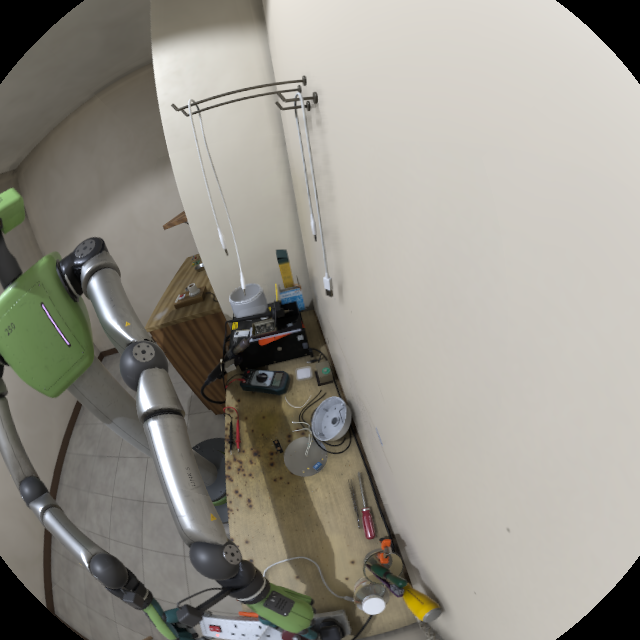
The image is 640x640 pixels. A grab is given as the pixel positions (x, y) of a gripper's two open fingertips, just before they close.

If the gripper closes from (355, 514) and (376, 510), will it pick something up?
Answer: Yes

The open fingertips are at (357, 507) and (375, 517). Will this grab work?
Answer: No

